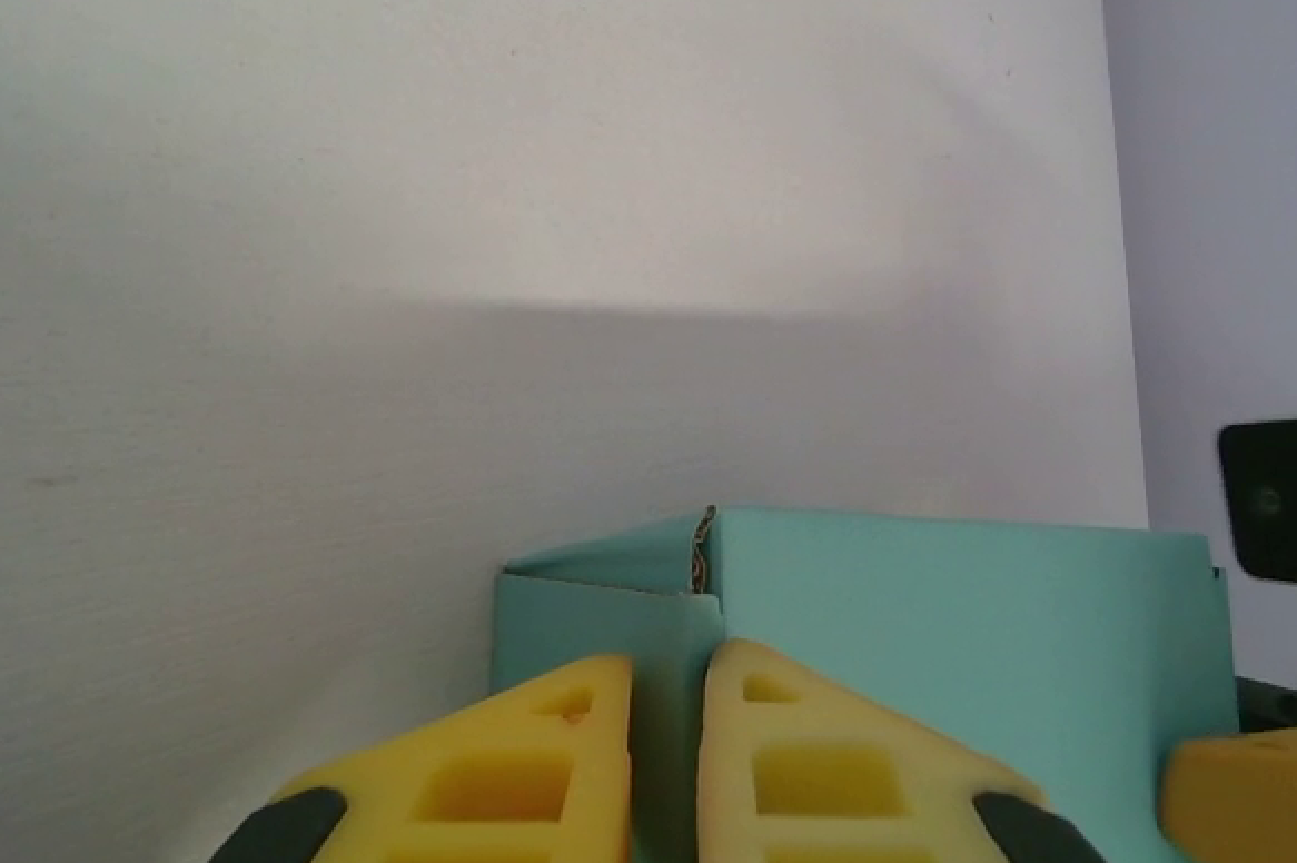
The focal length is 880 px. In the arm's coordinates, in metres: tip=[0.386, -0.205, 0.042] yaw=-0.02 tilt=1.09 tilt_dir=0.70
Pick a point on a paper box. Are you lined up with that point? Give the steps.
Paper box: pixel (1062, 648)
Going straight down, the gripper lands at: (454, 668)
Offset right in the image ≈ 0.085 m
Offset up in the image ≈ -0.003 m
Image right, in the arm's axes = (cos(yaw), sin(yaw)) = (cos(-0.02), sin(-0.02)) = (1.000, -0.020)
Image up, in the arm's axes = (-sin(yaw), cos(yaw)) = (0.020, 1.000)
Move = offset right × image right + offset up × image up = 0.085 × (1.000, -0.020) + (-0.003) × (0.020, 1.000) = (0.085, -0.005) m
Target = tip + move = (0.386, -0.205) + (0.085, -0.005) = (0.471, -0.210) m
Distance to move = √(0.085² + (-0.005)²) = 0.085 m
Lined up (within 0.02 m)? 0.085 ≥ 0.02, so no
